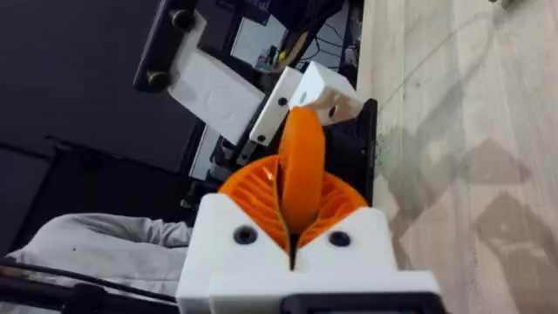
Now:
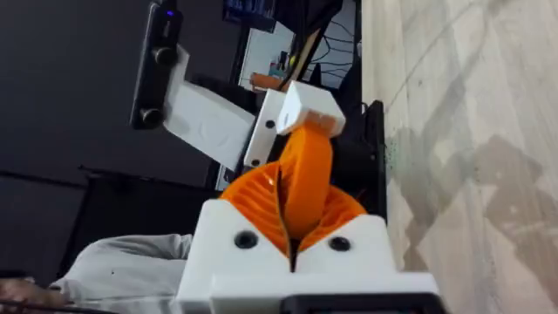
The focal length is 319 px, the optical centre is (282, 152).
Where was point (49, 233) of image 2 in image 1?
[5, 202]
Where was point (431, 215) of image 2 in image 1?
[416, 209]
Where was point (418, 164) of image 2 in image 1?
[408, 162]
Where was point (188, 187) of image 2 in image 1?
[162, 171]
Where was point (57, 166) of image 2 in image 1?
[22, 132]
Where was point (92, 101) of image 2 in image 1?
[69, 69]
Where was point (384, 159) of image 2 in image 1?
[373, 154]
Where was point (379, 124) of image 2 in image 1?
[372, 121]
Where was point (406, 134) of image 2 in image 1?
[399, 133]
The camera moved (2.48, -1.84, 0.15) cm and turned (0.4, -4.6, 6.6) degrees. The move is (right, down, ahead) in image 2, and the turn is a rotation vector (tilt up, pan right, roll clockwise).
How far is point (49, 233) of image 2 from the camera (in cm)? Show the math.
In image 1: (5, 202)
Lens distortion: small
With the camera's turn undone = (5, 202) rotated by (-0.4, 4.6, -6.6) degrees = (54, 229)
Parallax in x = 54 − 49 = 5 px, too small to triangulate
Estimated depth ≈ 163.5 cm
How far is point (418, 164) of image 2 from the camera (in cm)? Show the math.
In image 1: (408, 162)
Lens distortion: small
With the camera's turn undone = (408, 162) rotated by (-0.4, 4.6, -6.6) degrees = (439, 148)
Parallax in x = 439 − 418 = 21 px
Pixels from centre = 439 − 282 = 157 px
Depth = (focal length × move right − pixels from centre × move ahead) ÷ parallax = (319 × 2.48 − 157 × 0.15) ÷ 21 = (791.12 − 23.55) ÷ 21 = 767.57 ÷ 21 = 36.6 cm
